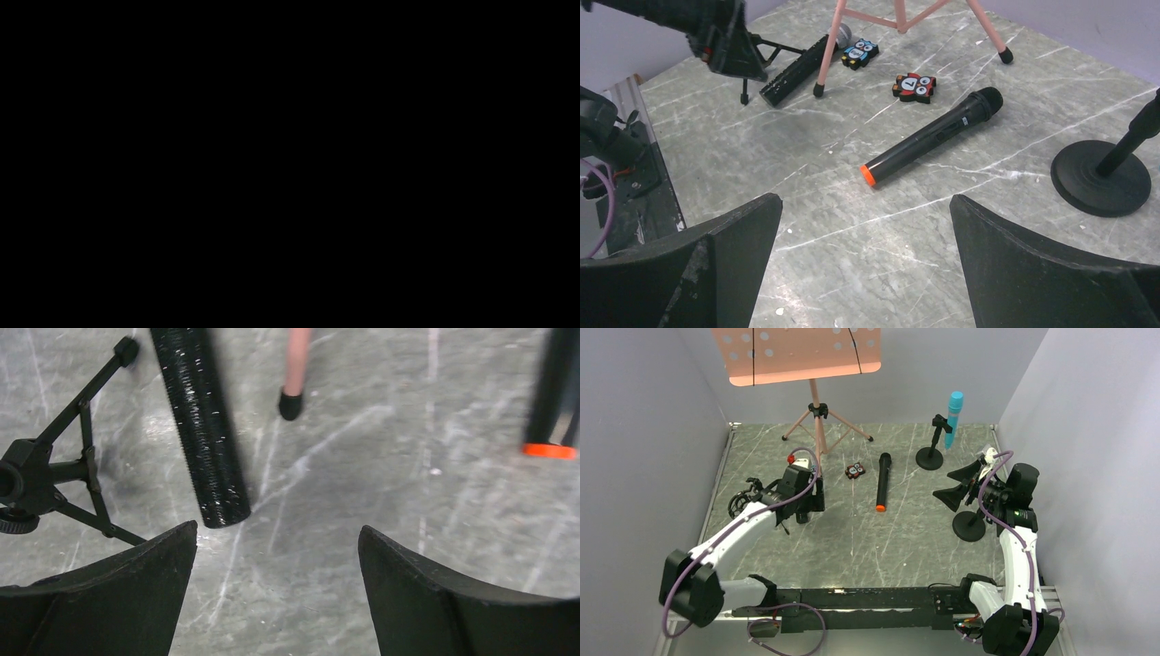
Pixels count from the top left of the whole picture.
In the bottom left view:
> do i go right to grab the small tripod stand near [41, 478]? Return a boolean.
false
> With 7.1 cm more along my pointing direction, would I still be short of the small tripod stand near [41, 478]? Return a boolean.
false
